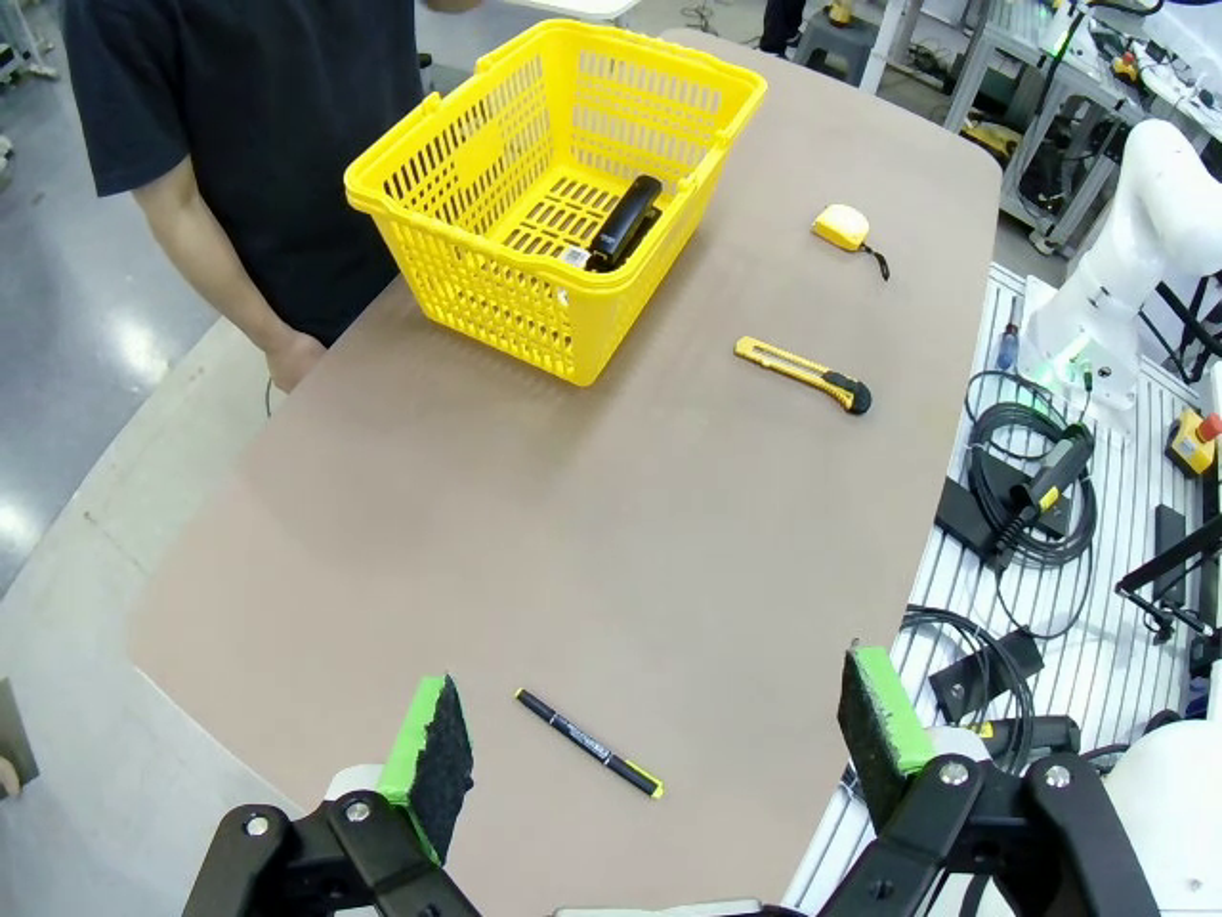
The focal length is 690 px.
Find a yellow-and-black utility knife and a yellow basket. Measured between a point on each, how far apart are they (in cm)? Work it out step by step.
Yellow-and-black utility knife: at (833, 383), depth ~ 65.0 cm
Yellow basket: at (503, 172), depth ~ 68.4 cm
Offset in the image plane ~ 40.3 cm
Depth offset = 68.4 - 65.0 = 3.4 cm
Straight-line distance = sqrt(offset in the image plane**2 + depth offset**2) = sqrt(40.3**2 + 3.4**2) = 40.4 cm
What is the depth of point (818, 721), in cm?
51.0
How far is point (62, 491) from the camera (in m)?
1.472
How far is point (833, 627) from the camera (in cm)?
54.8
